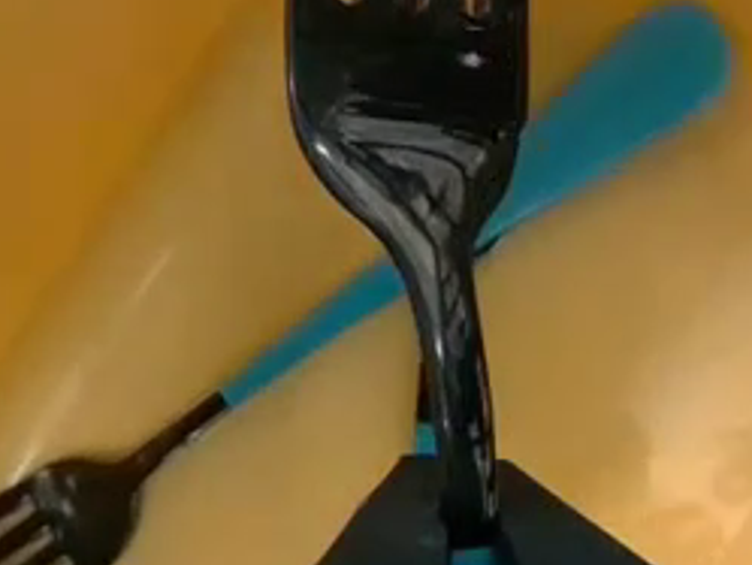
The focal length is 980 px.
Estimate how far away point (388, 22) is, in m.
0.093
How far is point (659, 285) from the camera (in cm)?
15.4
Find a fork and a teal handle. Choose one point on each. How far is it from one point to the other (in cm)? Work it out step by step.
Fork: pixel (406, 55), depth ~ 9.4 cm
Teal handle: pixel (653, 80), depth ~ 14.8 cm
Gap across the image ~ 4.1 cm
Depth gap = 14.8 - 9.4 = 5.4 cm
Straight-line distance = sqrt(gap across the image**2 + depth gap**2) = sqrt(4.1**2 + 5.4**2) = 6.8 cm
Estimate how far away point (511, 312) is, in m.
0.157
